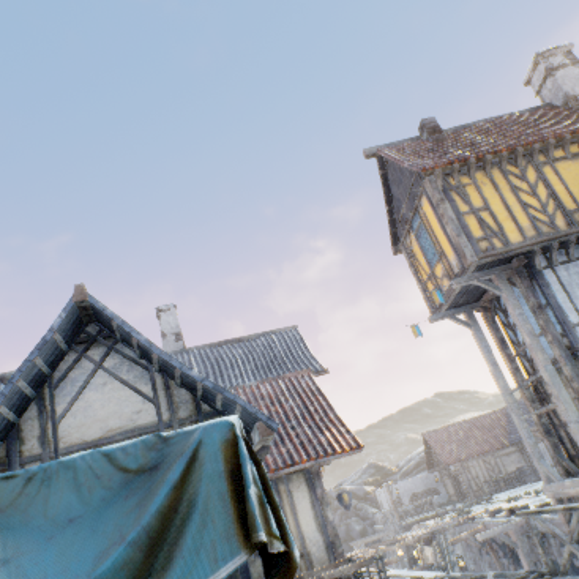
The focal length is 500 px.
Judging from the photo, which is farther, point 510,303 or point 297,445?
point 510,303

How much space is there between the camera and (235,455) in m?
4.44

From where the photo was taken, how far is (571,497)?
1410cm

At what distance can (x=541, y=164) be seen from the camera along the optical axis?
15172mm

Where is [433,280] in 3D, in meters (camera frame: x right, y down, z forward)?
(4.67, -0.28, 16.51)

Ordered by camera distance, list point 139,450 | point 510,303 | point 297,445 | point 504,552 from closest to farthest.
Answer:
point 139,450 < point 297,445 < point 510,303 < point 504,552

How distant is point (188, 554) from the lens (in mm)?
4006

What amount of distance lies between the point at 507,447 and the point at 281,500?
1326 inches

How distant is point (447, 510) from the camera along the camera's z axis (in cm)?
3775

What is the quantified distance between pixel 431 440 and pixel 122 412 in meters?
38.8

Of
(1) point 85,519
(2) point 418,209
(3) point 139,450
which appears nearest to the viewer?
(1) point 85,519

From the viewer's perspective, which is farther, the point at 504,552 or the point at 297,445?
the point at 504,552

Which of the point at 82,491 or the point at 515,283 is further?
the point at 515,283

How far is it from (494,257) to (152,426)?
10.2m

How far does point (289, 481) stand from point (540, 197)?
34.8ft

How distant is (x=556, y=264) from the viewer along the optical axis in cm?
1426

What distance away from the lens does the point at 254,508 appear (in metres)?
4.08

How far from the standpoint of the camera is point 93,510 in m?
4.22

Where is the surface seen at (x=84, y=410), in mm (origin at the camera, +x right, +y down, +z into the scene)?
(-3333, 1985, 8150)

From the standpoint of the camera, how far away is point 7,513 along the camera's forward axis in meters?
4.14

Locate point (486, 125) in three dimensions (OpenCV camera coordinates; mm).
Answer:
(6979, -5786, 18002)

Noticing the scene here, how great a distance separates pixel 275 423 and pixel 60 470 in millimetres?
3788

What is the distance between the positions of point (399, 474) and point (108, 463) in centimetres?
6166
